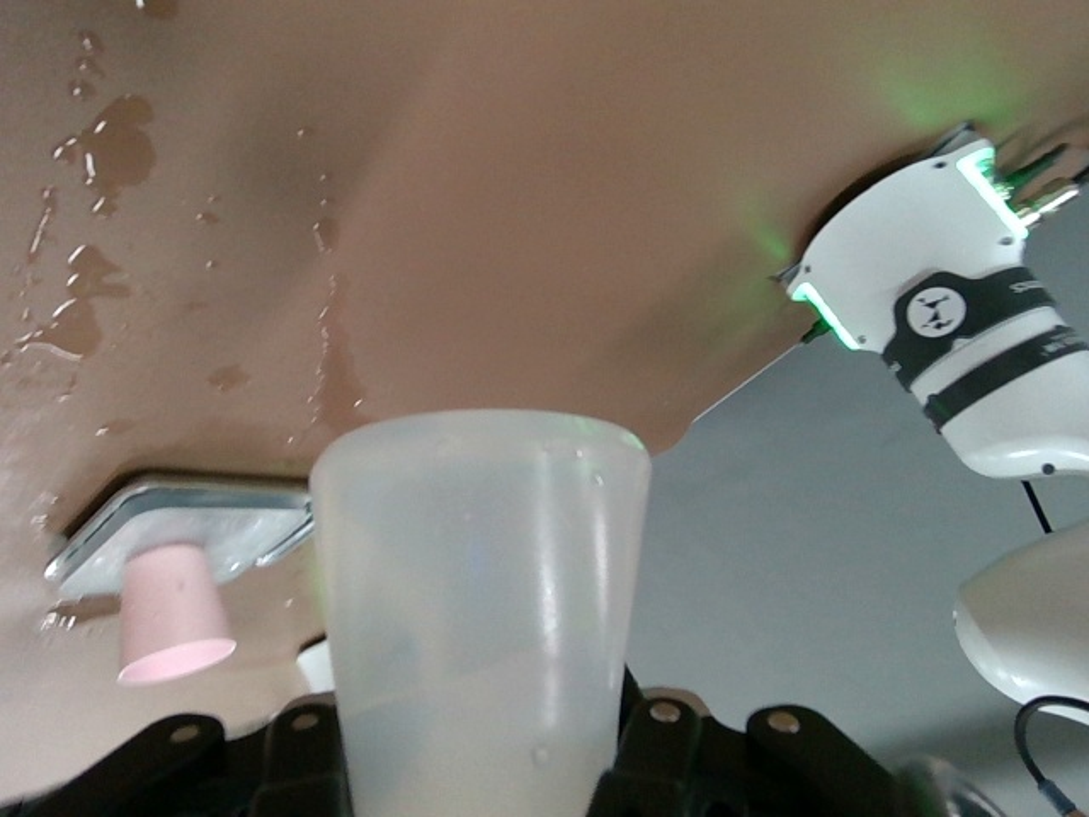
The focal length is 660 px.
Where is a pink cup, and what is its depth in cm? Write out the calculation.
Position in the image: (174, 610)
Edges: (143, 552), (182, 676)
Size in the image = √((182 - 143)² + (676 - 552)²) = 130 px
True size ≈ 9.9 cm
Distance from the camera = focal length · true size / size in the image = 660 · 9.9 / 130 = 50.3 cm
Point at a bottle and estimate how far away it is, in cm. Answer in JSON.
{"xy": [482, 599], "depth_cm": 11.0}
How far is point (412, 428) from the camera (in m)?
0.112
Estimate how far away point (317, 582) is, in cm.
87.2
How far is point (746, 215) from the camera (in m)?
0.499
